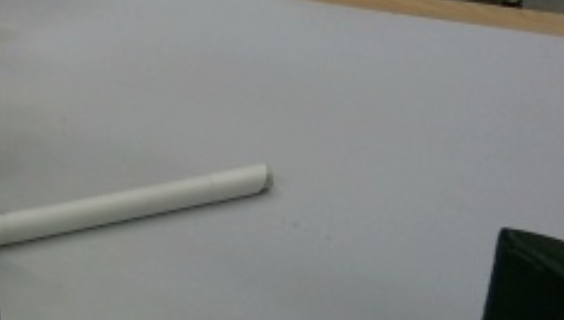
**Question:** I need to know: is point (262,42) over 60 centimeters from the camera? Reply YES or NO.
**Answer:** NO

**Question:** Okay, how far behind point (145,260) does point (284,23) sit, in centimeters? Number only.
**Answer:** 18.5

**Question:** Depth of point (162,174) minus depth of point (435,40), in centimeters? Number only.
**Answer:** -12.3

